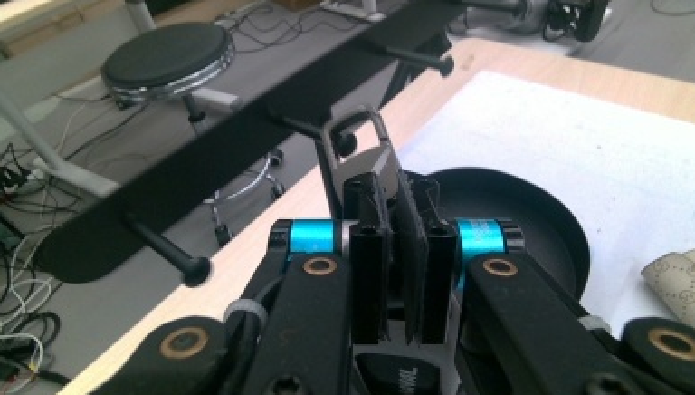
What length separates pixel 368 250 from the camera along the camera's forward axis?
0.09 m

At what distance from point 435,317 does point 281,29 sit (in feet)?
7.56

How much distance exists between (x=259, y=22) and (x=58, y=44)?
1.08 m

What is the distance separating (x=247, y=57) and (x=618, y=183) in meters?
1.93

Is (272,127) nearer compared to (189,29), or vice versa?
(272,127)

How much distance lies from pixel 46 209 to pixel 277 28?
4.677 feet

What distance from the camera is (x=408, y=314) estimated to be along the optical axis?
0.09 metres

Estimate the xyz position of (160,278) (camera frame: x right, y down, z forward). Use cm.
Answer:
(-57.9, 25.0, 121.6)

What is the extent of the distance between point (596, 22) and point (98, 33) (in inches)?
77.21

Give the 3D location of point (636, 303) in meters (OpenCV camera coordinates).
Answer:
(0.204, 0.075, 0.272)

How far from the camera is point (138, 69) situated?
2.859ft

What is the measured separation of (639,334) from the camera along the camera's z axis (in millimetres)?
58

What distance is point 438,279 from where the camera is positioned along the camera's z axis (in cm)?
8.4

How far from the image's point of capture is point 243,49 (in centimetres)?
203.9

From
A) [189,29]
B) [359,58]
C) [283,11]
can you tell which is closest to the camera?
[359,58]

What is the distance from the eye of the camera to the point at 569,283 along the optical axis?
285 mm

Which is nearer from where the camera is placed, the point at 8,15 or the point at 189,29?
the point at 189,29

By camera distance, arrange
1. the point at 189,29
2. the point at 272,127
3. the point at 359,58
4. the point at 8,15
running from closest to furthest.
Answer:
the point at 272,127 < the point at 359,58 < the point at 189,29 < the point at 8,15

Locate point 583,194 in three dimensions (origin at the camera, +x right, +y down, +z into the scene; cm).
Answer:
(21.0, -0.2, 34.4)

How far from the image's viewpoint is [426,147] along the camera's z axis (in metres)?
0.41

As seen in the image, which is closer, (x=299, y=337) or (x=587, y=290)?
(x=299, y=337)

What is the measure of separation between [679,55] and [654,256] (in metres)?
1.87

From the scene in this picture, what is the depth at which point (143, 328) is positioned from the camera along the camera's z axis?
1.061 ft
